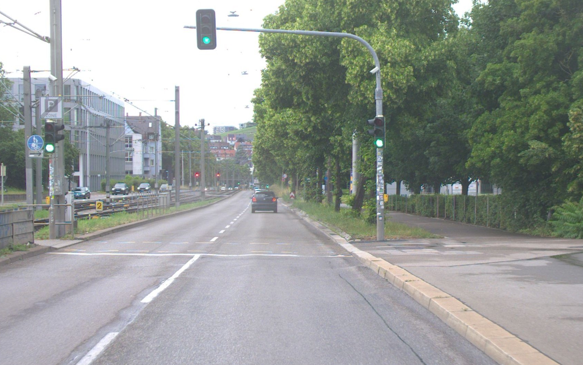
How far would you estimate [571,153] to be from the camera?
3116cm

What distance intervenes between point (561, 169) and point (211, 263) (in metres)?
14.2

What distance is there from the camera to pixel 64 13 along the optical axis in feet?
104

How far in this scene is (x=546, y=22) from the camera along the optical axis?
33.2 meters

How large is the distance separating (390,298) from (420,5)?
2332 centimetres

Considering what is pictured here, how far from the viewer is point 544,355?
9.37m

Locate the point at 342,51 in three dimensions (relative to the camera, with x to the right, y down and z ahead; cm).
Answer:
(167, -424, 3852)

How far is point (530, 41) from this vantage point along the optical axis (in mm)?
31922

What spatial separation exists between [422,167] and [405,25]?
2372cm

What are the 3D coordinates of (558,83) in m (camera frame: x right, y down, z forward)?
(7.30, -2.68, 32.38)

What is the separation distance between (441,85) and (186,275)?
18.2m

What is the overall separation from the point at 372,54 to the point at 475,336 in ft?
81.7

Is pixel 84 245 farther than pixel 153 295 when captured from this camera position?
Yes

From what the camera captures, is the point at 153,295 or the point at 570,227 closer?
the point at 153,295

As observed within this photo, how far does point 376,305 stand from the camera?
1449cm

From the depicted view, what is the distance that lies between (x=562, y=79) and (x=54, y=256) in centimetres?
1527

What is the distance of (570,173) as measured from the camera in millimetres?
32387

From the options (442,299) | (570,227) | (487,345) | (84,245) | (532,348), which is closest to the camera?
(532,348)

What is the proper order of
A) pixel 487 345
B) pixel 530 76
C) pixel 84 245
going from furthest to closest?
pixel 530 76 → pixel 84 245 → pixel 487 345

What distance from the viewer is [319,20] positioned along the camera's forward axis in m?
37.8

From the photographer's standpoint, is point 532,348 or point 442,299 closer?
point 532,348

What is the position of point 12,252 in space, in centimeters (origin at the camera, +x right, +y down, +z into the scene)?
(-549, 136, 2310)

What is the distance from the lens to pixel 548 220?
118 ft
